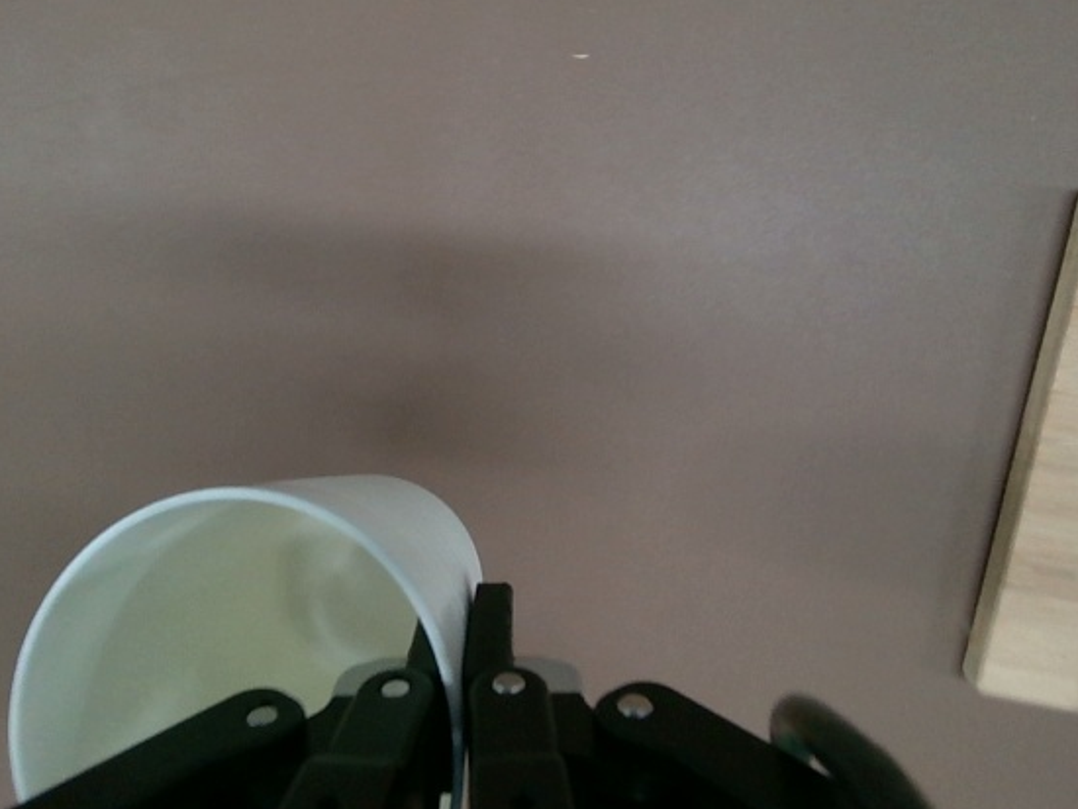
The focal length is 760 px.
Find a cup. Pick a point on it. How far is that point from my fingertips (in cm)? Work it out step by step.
Where the fingertips would meet: at (468, 623), depth ≈ 16.4 cm
Cup: at (214, 594), depth ≈ 17.2 cm
Forward = object depth - fingertip depth = 17.2 - 16.4 = 0.8 cm
Right of the fingertips ≈ -5.8 cm
Down from the fingertips ≈ -0.4 cm
Total distance = √(forward² + right² + down²) = √(0.8² + (-5.8)² + (-0.4)²) = 5.9 cm
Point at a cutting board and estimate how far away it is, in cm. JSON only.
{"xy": [1055, 637], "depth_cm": 34.7}
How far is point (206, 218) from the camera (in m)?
0.373
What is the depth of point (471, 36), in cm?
34.8
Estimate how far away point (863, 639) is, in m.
0.366
